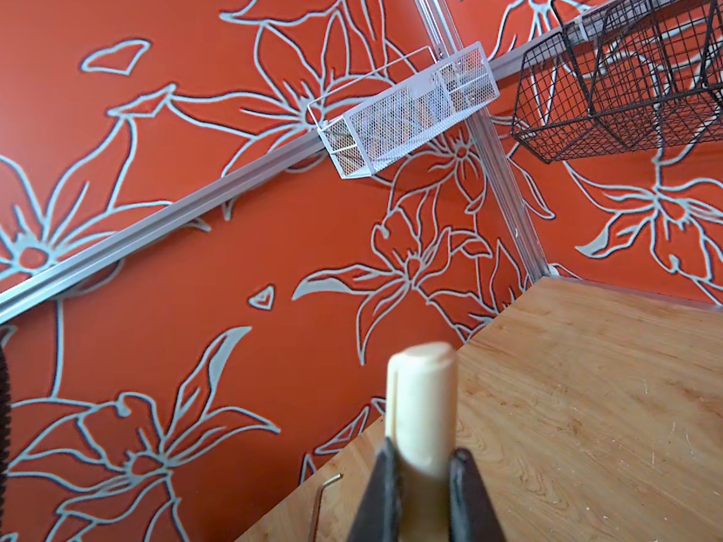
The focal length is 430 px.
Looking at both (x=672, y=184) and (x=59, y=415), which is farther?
(x=59, y=415)

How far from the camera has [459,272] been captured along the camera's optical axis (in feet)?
2.688

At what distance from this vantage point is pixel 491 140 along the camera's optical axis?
783 mm

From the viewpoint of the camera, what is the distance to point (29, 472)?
644 mm

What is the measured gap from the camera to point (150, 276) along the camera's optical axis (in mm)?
654

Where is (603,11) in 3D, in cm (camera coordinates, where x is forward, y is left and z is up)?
(43.7, -28.2, 28.5)

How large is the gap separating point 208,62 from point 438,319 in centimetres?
55.6

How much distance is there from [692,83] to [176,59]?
67.5 cm

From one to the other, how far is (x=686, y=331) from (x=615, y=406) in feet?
0.479

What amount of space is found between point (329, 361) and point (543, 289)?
416 mm

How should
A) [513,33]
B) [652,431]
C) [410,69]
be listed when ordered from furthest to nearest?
[410,69]
[513,33]
[652,431]

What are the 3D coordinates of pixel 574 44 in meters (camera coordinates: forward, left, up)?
(0.495, -0.276, 0.276)

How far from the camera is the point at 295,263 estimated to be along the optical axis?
0.716m

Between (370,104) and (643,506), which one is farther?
(370,104)

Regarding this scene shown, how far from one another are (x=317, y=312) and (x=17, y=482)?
416 mm

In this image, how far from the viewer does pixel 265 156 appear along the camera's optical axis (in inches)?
26.06

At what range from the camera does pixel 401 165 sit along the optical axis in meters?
0.755

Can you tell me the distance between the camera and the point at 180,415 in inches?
27.14

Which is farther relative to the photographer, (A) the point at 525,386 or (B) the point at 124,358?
(B) the point at 124,358

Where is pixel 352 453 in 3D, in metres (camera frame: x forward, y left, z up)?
(0.699, 0.007, -0.263)

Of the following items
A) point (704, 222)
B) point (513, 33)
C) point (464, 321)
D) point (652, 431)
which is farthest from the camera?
point (464, 321)

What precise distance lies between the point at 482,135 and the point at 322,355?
48.3 centimetres

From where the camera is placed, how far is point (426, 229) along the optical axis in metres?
0.786
